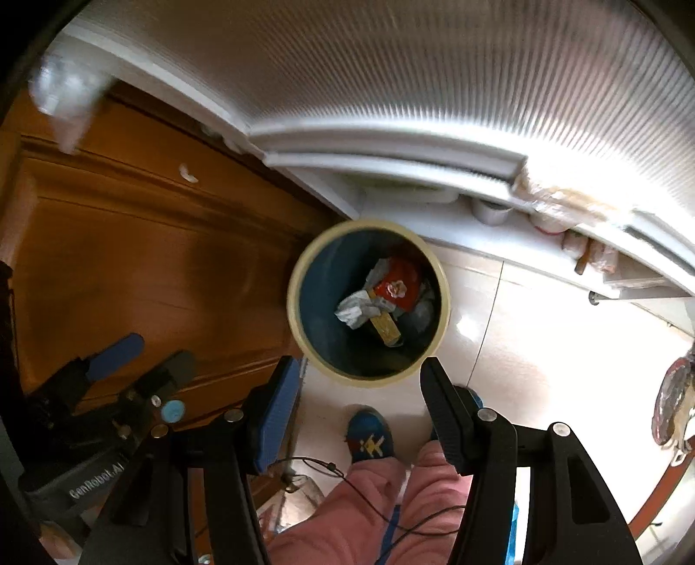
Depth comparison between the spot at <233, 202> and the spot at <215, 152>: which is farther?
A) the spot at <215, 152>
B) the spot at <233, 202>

B

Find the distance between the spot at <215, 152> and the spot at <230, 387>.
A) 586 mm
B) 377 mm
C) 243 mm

B

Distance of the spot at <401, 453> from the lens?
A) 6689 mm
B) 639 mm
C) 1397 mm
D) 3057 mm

B

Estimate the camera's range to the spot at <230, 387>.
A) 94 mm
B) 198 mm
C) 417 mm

C

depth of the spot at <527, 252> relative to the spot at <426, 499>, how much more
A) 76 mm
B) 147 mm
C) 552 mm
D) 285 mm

B

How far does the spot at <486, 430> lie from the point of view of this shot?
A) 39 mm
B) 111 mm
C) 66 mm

C

